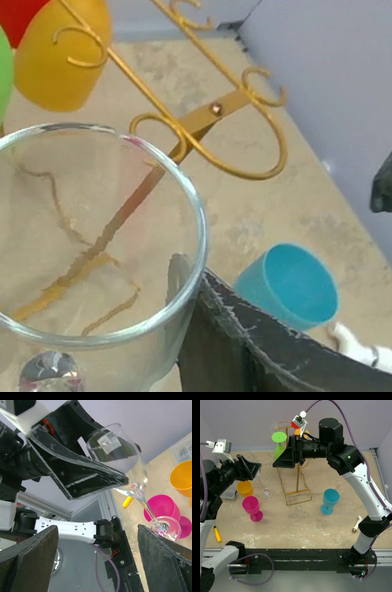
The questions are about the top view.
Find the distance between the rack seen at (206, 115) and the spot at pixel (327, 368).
roughly 0.259 m
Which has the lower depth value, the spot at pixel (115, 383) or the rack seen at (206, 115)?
the spot at pixel (115, 383)
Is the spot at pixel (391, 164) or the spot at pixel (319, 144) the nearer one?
the spot at pixel (391, 164)
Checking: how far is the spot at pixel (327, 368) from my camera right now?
roughly 0.081 m
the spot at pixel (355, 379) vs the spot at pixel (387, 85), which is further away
the spot at pixel (387, 85)
